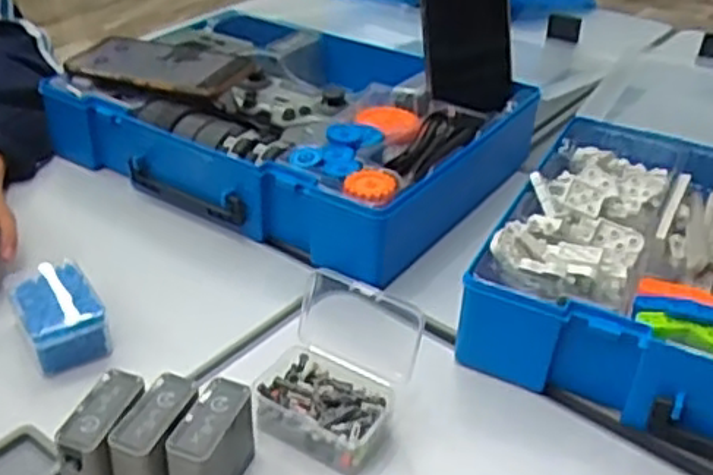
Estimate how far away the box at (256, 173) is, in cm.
72.8
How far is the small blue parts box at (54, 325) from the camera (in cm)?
53.1
